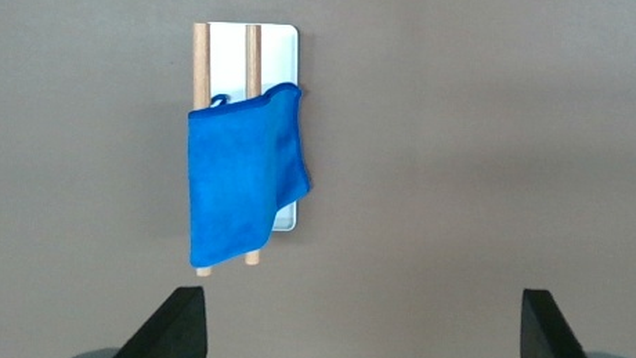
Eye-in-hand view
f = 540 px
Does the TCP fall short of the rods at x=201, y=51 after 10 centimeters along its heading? Yep.
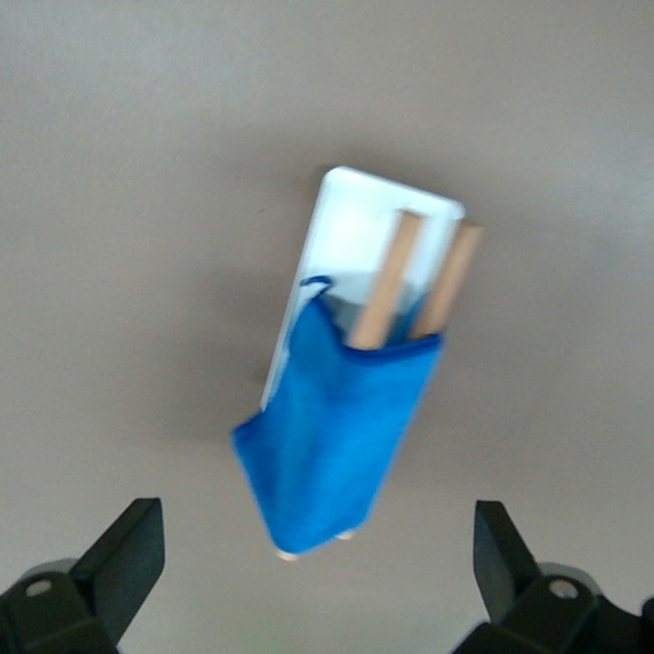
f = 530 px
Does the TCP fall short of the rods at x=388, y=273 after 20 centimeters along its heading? Nope.
